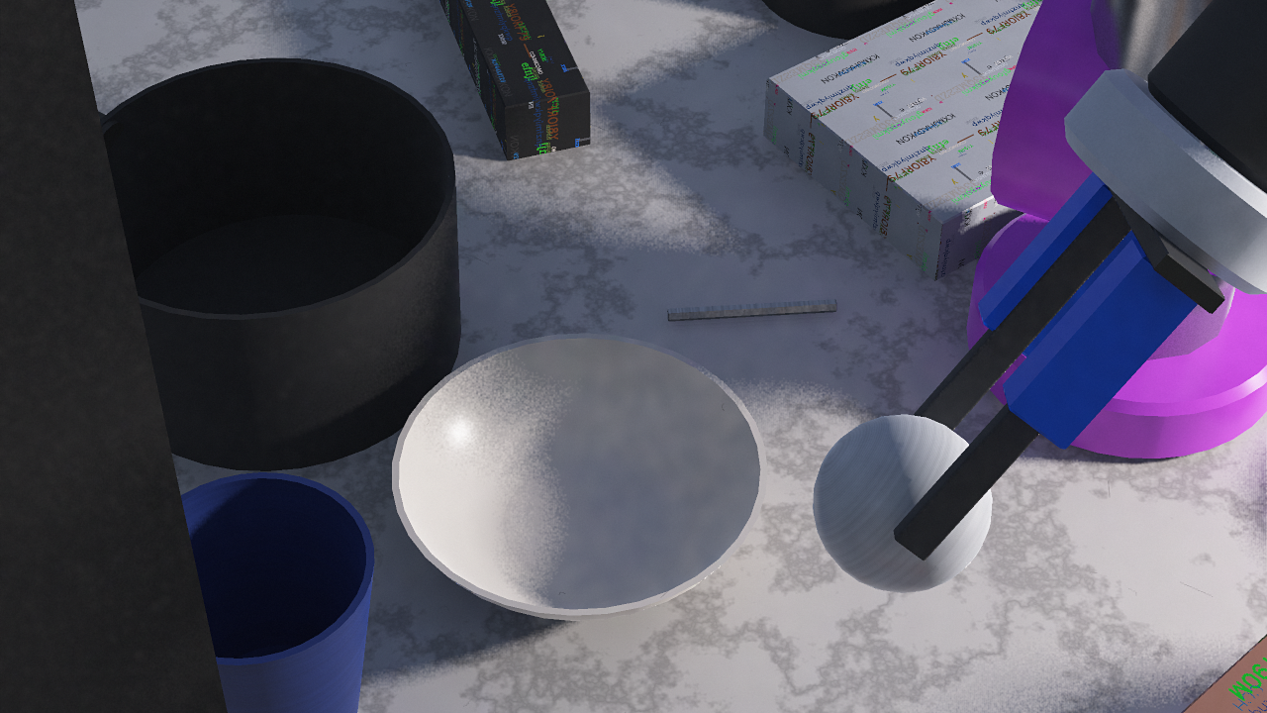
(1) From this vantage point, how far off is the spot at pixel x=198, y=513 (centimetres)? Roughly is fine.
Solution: Approximately 86 cm
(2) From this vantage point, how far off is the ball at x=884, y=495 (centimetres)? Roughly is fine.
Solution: Approximately 67 cm
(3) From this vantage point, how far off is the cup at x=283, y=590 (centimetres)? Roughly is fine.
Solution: Approximately 89 cm
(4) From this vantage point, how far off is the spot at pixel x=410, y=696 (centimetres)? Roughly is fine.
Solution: Approximately 90 cm
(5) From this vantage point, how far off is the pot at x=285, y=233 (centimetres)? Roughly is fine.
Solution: Approximately 108 cm
